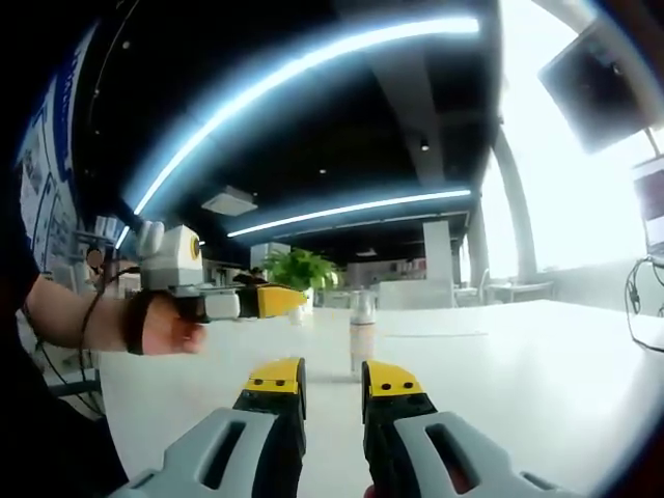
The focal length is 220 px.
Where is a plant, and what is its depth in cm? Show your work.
Position in the image: (298, 269)
Endpoints: (265, 259), (331, 278)
Span in pixels = √((331 − 265)² + (278 − 259)²) = 69 px
Actual span ≈ 32.3 cm
Depth = focal length × actual span / span in pixels = 220 × 32.3 / 69 = 103.0 cm
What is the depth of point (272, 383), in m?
0.079
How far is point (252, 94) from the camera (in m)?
1.519
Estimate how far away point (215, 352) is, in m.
0.339
